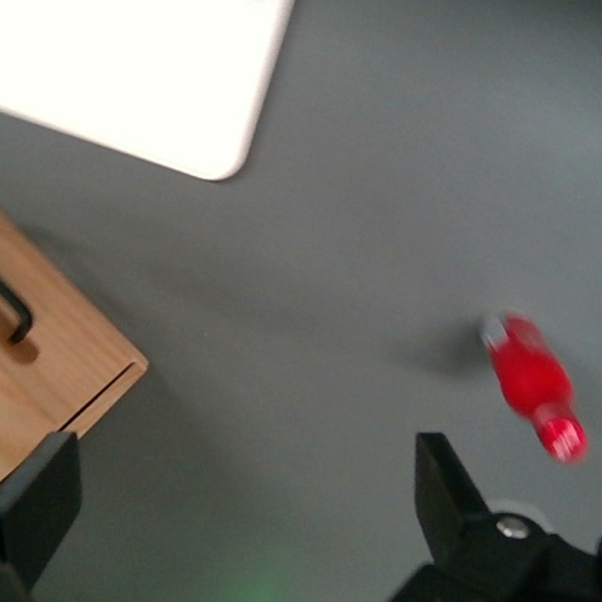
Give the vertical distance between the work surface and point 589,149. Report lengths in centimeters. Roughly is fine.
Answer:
0
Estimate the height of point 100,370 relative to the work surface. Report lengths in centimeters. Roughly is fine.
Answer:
7
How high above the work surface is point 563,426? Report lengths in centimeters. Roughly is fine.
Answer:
18
